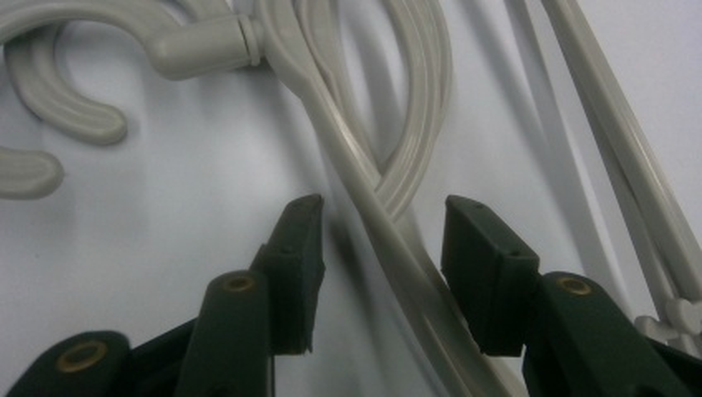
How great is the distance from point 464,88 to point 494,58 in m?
0.022

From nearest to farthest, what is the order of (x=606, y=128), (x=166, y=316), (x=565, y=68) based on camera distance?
1. (x=166, y=316)
2. (x=606, y=128)
3. (x=565, y=68)

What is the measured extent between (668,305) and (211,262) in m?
0.137

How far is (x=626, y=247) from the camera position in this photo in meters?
0.137

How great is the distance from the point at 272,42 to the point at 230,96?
2.3 centimetres

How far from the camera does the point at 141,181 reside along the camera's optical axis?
106mm

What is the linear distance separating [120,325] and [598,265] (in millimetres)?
158

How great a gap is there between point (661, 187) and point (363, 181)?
3.68 inches

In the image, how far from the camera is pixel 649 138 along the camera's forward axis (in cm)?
15.3

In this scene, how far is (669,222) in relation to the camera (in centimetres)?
10.9

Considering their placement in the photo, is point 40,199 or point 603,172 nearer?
point 40,199

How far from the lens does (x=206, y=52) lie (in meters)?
0.108

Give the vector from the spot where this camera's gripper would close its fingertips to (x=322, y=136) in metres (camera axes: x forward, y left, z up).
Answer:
(0.003, 0.018, 0.026)

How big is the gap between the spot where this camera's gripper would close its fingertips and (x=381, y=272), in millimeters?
17

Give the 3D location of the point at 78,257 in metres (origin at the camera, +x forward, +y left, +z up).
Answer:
(0.097, 0.074, -0.016)

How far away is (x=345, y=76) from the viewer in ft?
0.402

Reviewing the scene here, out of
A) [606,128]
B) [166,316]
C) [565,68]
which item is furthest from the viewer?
[565,68]

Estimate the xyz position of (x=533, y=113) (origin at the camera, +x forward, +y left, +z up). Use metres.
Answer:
(0.144, -0.074, 0.034)

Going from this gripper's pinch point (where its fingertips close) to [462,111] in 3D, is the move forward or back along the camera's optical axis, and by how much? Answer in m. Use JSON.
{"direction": "forward", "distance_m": 0.024}

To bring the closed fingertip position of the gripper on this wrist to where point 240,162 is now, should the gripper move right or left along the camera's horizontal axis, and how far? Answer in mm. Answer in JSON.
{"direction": "left", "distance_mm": 43}

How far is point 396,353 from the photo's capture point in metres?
0.109

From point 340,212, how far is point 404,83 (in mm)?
56

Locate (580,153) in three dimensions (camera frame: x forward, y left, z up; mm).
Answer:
(143, -92, 18)

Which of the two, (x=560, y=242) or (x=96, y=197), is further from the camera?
(x=560, y=242)

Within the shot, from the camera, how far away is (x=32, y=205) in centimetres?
9.8

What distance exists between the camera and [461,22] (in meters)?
0.148
